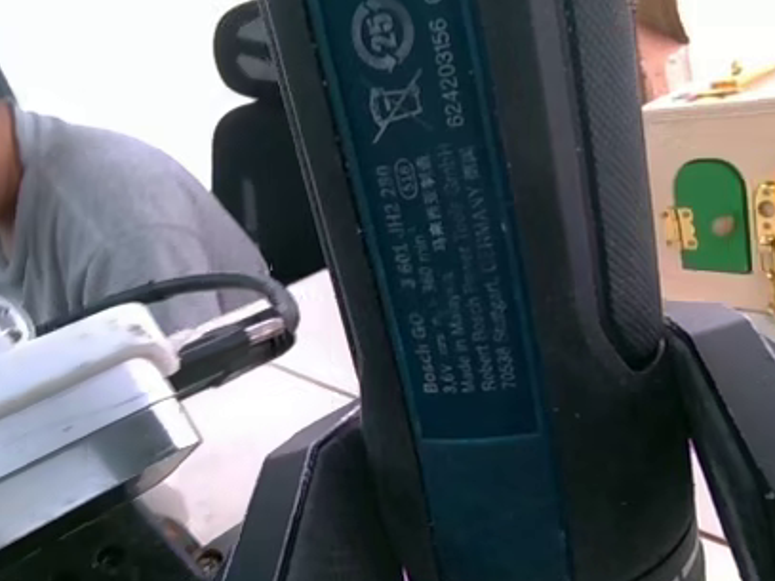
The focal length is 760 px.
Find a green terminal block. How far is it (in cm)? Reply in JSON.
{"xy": [709, 189], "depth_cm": 44.2}
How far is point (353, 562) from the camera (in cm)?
7.7
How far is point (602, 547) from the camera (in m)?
0.076
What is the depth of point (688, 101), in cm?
44.2
